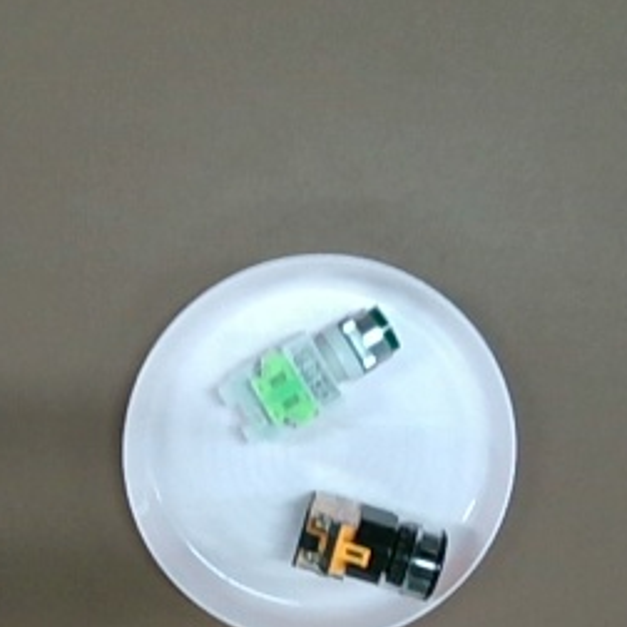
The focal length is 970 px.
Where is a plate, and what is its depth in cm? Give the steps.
Position in the image: (416, 441)
Opposite edges: (123, 449), (516, 449)
Span in pixels = 516 − 123 = 393 px
Real span ≈ 18.5 cm
Depth = focal length × real span ÷ span in pixels = 970 × 18.5 ÷ 393 = 45.7 cm
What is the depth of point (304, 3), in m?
0.439
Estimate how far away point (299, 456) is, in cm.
46.4
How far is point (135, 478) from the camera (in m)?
0.453
